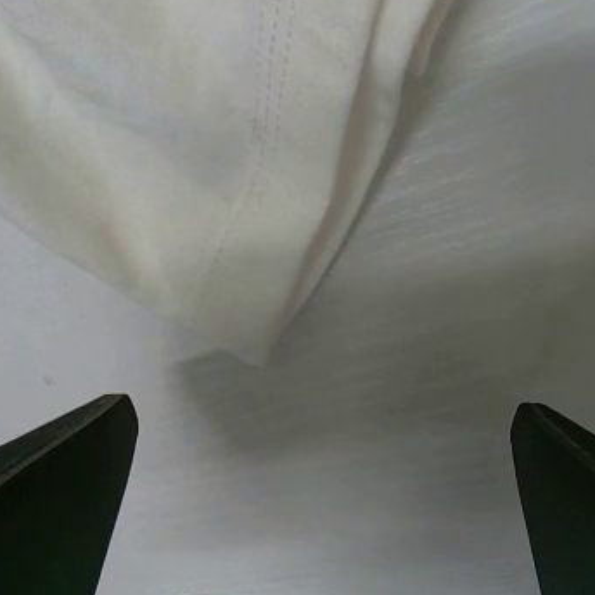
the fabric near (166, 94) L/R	left
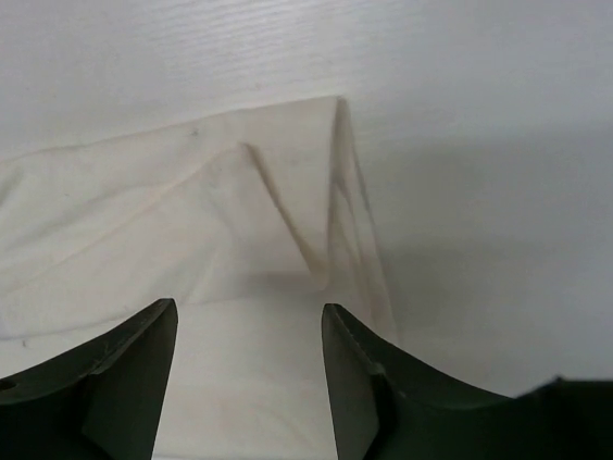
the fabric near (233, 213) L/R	left
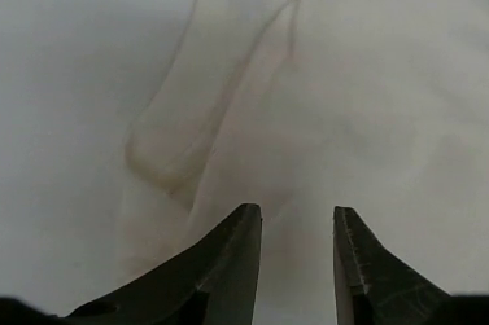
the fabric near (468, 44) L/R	right
